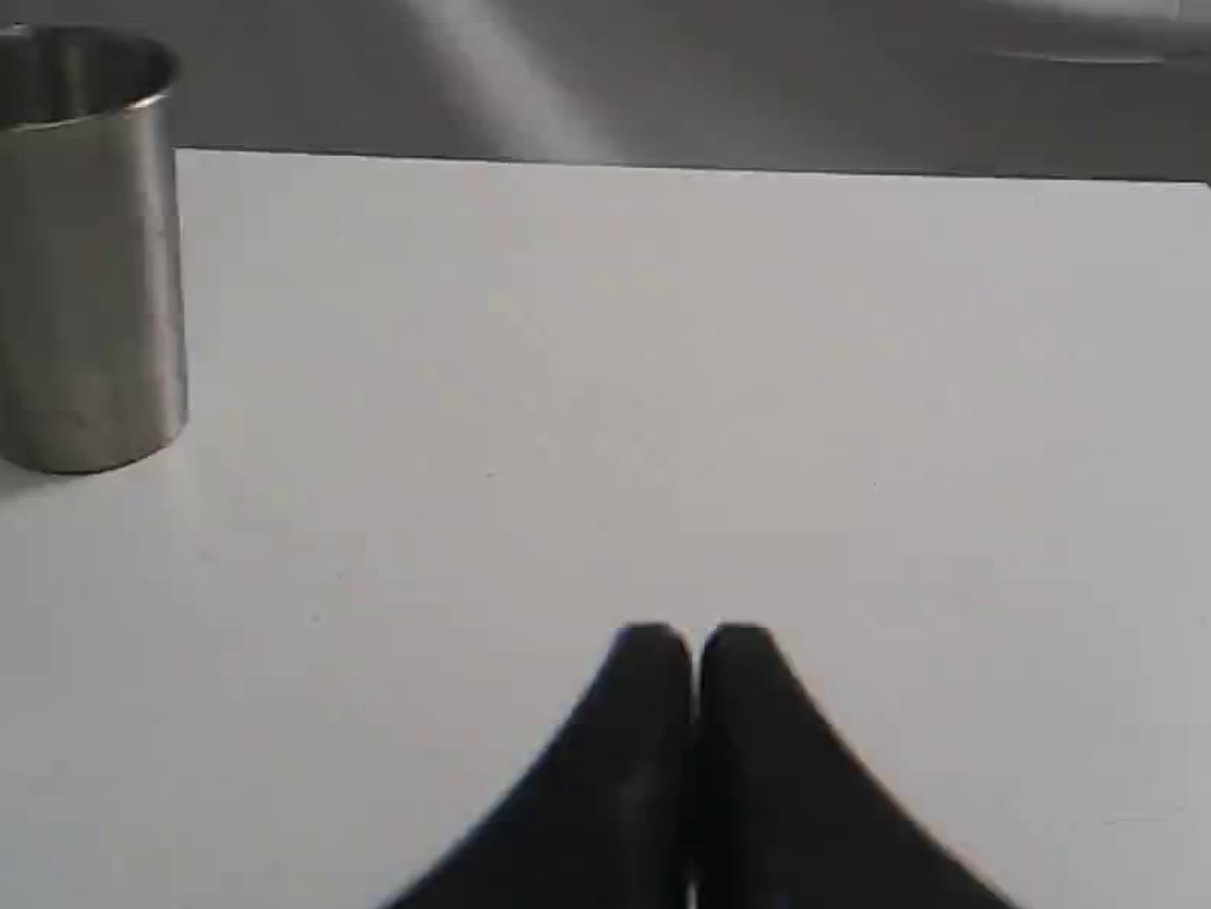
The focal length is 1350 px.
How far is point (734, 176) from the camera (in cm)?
70.7
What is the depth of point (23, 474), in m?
0.428
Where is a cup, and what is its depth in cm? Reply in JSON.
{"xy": [47, 242], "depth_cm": 40.2}
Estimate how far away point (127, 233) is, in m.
0.415
